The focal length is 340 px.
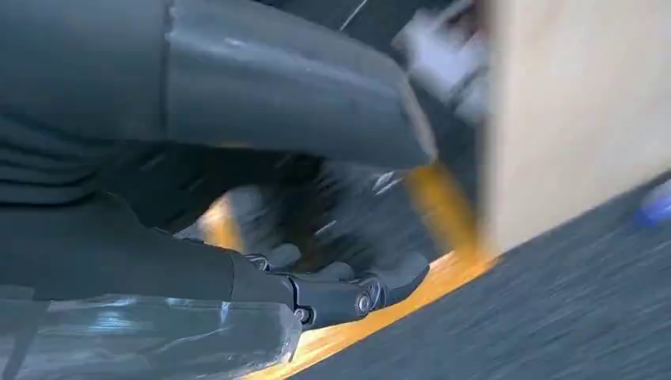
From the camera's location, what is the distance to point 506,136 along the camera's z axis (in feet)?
0.93

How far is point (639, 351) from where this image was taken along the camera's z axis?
514mm

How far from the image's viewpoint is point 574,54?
0.23m

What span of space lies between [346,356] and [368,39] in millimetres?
882

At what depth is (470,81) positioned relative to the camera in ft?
2.40

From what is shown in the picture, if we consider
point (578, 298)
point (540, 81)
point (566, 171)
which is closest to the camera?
point (540, 81)

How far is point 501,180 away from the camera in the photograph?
0.35 meters

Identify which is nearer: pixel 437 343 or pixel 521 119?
pixel 521 119

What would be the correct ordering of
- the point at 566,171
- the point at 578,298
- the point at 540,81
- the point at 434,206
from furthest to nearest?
1. the point at 434,206
2. the point at 578,298
3. the point at 566,171
4. the point at 540,81

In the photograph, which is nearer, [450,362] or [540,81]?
[540,81]

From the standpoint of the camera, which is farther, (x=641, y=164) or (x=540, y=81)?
(x=641, y=164)

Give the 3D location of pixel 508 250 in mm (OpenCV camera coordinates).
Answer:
(319, 107, 631)

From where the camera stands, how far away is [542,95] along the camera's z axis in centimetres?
25.4

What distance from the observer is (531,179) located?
37.8 cm

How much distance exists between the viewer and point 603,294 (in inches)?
21.91

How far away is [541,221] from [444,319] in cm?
23.8

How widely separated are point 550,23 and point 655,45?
0.13m

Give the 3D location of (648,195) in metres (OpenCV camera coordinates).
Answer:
(0.522, 0.005, 0.566)

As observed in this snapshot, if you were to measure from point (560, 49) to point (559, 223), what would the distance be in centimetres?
45.5

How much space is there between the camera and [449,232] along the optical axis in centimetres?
68.6

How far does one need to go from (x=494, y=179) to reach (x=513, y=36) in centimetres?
17.5

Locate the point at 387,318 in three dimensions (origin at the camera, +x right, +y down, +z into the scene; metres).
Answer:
(0.097, 0.237, 0.642)

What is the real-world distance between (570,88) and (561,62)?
40 millimetres
